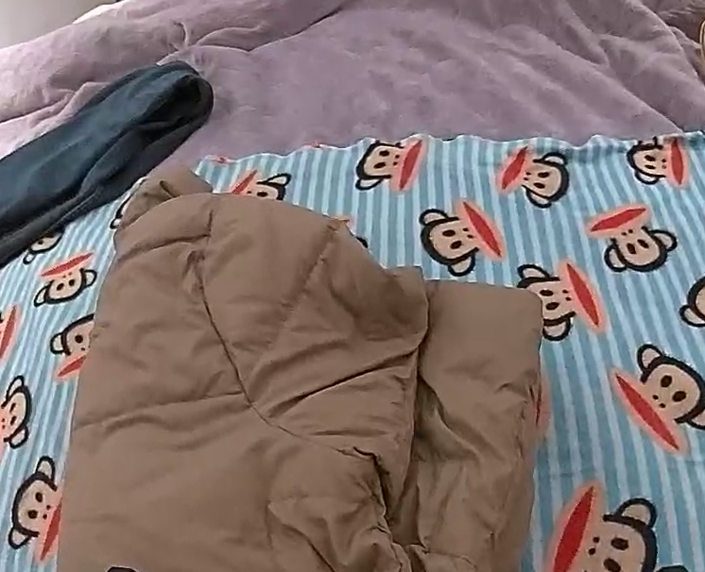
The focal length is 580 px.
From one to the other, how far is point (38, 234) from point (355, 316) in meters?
0.471

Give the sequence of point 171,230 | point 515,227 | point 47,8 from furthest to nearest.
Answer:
point 47,8 → point 515,227 → point 171,230

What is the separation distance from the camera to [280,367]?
331 millimetres

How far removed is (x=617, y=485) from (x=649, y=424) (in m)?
0.053

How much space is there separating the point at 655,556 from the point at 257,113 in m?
0.552

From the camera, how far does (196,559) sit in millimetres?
265

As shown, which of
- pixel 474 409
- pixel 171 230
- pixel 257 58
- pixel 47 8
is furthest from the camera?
pixel 47 8

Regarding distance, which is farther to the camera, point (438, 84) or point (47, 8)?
point (47, 8)

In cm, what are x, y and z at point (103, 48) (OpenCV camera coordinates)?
(-35.5, -35.6, 73.9)

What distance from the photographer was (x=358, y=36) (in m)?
0.681

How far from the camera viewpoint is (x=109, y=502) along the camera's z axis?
294 millimetres

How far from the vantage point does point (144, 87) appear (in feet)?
2.013

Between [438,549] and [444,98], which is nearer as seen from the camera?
[438,549]

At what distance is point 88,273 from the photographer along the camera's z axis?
55.0 centimetres

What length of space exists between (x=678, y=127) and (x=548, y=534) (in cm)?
47.3

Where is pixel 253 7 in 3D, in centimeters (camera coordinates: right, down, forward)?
(-13.3, -37.4, 70.3)

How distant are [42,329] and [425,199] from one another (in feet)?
1.264

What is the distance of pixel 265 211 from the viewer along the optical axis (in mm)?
374

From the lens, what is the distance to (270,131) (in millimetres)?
602

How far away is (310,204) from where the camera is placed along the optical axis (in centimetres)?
56.3

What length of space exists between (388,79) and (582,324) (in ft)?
1.099

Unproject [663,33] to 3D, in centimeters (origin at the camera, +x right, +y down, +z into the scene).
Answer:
(36.4, -33.1, 59.5)

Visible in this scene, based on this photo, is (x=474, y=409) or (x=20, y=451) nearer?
(x=474, y=409)
